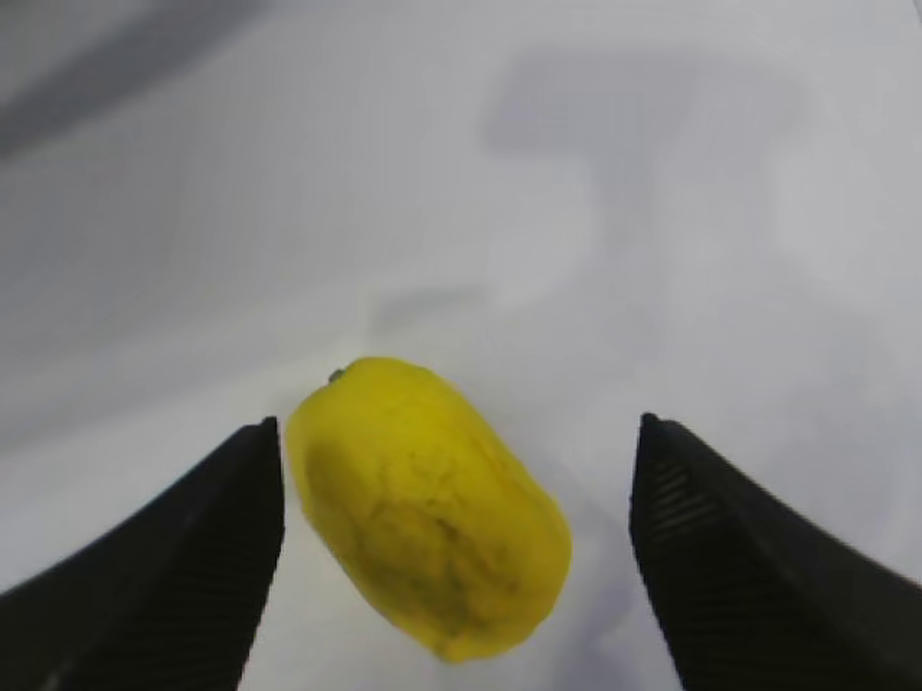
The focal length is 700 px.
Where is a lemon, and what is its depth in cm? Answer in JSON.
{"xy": [440, 526], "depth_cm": 13.7}
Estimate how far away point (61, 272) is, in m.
0.160
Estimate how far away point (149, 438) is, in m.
0.162
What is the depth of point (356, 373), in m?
0.149
